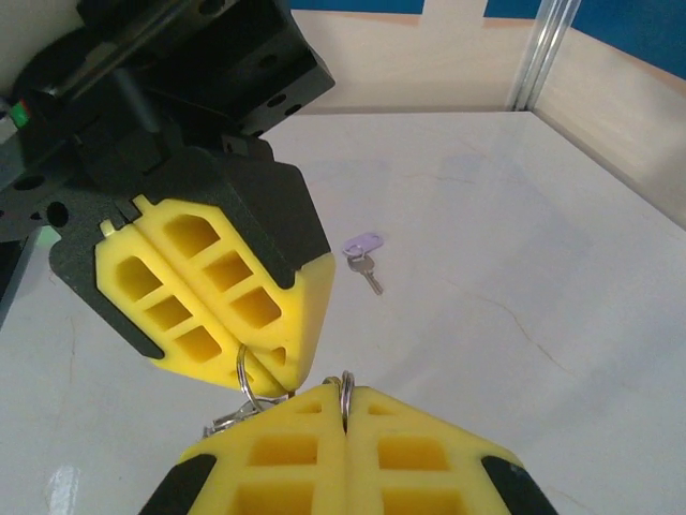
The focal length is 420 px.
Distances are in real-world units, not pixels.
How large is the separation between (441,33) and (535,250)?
0.423m

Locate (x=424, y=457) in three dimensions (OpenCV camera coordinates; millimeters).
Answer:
(14, 34, 72)

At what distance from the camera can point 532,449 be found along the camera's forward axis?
0.285 metres

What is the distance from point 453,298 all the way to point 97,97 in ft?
1.119

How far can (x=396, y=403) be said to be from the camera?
0.082 meters

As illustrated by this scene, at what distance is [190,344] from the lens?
0.114 meters

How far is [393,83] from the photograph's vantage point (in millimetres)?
713

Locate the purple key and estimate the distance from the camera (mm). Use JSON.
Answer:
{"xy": [364, 249], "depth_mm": 421}

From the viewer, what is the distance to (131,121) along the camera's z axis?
0.282ft

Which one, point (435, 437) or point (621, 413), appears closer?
point (435, 437)

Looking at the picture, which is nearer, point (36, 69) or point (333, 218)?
point (36, 69)

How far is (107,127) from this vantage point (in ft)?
0.287

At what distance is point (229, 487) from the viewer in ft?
0.188

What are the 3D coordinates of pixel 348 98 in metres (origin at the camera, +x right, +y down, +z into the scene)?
(0.014, -0.269, 0.711)

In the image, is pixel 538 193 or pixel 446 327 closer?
pixel 446 327

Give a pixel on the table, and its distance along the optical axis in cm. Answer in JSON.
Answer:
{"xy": [536, 268], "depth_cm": 42.5}

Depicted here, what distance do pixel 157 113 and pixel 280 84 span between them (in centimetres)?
4.6

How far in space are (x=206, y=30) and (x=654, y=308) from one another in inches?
17.98

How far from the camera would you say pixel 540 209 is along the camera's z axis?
50.6cm
